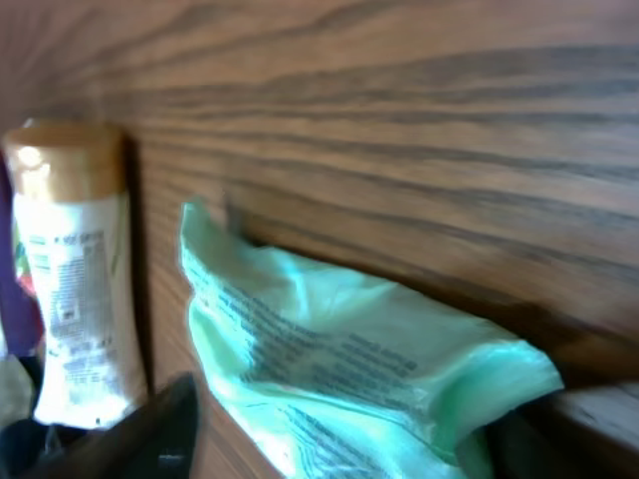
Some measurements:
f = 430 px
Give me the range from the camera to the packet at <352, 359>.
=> In this image, the depth of the packet at <352, 359> is roughly 3.8 inches.
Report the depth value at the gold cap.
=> Measured from the camera, the gold cap is 7.4 inches away.
